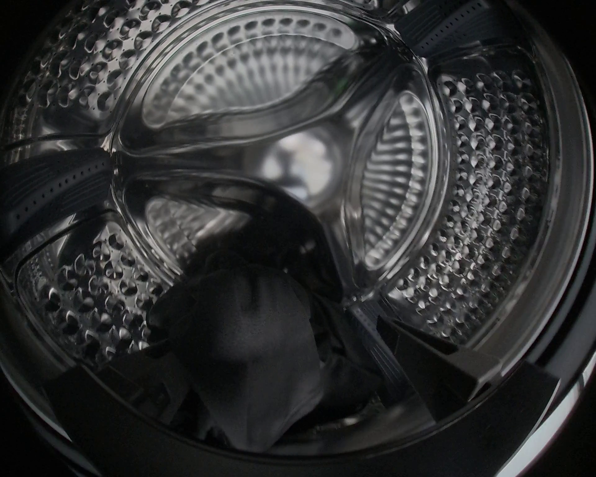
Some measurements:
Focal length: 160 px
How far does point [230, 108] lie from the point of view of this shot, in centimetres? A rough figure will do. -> 13
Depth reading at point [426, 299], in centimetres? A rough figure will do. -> 20
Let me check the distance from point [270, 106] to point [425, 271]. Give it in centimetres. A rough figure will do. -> 31
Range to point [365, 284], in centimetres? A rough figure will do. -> 27
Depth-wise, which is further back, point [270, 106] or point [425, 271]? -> point [425, 271]
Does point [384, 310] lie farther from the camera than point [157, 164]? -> Yes.
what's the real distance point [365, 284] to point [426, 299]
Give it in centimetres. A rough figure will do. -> 11
